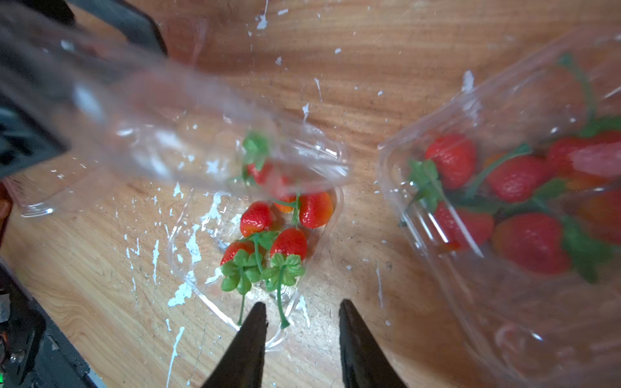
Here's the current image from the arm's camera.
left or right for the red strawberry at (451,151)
Right, that's it.
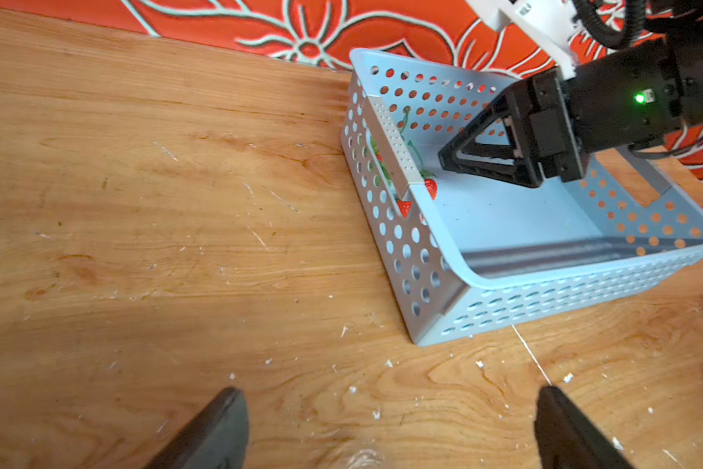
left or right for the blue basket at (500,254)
Right, that's it.
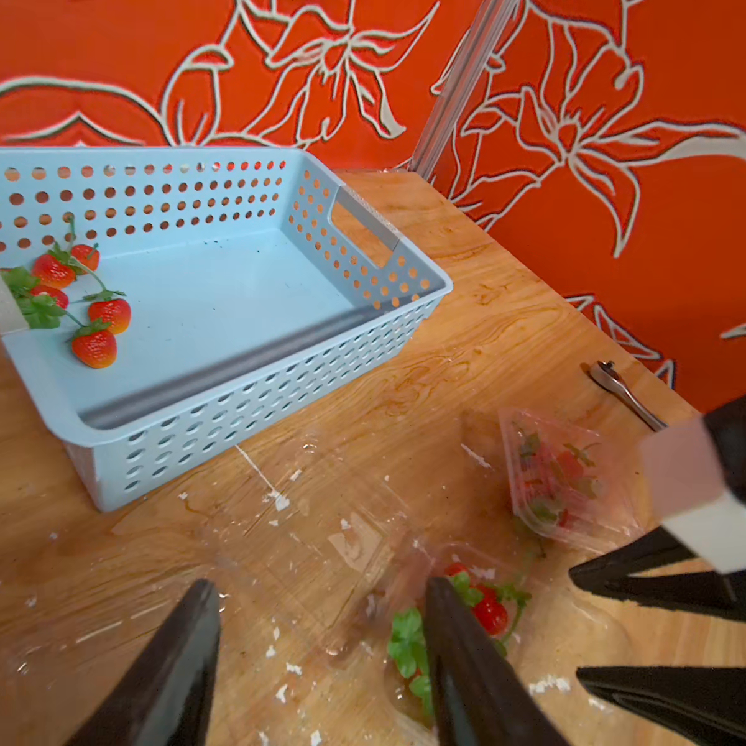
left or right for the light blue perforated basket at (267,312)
Left, that's it.
